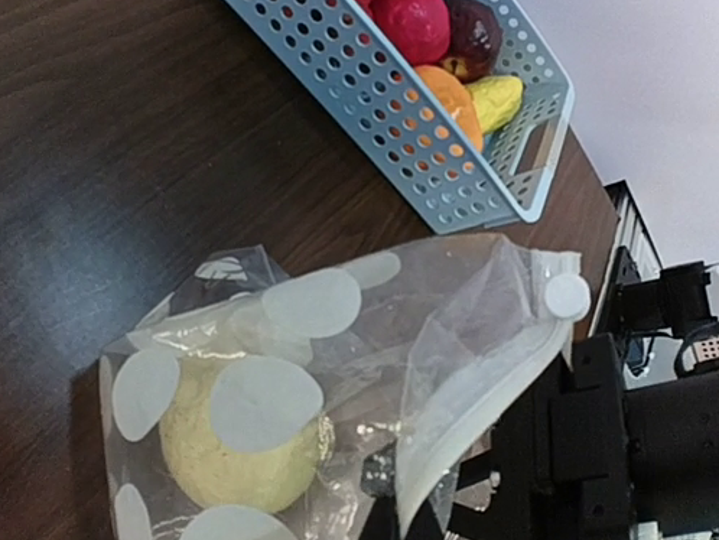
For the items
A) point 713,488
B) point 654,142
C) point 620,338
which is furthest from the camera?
point 654,142

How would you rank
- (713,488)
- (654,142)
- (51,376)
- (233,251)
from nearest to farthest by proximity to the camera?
(713,488), (51,376), (233,251), (654,142)

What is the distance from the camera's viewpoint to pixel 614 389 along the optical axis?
0.13 meters

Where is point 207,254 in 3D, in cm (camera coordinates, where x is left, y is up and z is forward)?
(8.2, 0.8, 25.3)

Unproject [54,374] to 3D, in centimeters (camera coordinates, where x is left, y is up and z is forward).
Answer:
(14.1, -4.8, 19.2)

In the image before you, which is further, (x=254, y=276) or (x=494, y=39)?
(x=494, y=39)

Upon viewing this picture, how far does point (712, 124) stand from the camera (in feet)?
1.70

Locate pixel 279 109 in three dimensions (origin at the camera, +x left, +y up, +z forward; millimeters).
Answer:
(53, 104, 301)

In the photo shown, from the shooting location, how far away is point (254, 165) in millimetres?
282

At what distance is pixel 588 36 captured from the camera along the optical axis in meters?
0.53

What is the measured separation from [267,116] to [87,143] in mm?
116

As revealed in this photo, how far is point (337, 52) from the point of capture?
0.906ft

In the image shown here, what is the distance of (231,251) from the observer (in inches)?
10.33

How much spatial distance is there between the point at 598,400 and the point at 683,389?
3.2cm

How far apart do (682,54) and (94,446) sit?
2.296 ft

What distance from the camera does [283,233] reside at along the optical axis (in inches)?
11.24

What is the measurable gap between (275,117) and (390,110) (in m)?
0.07

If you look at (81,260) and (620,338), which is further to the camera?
(620,338)

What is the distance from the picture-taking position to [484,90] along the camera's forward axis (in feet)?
1.22

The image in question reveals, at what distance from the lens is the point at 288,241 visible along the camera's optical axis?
0.29m

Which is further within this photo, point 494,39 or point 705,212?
point 705,212

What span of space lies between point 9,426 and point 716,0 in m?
0.74

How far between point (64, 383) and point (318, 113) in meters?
0.23
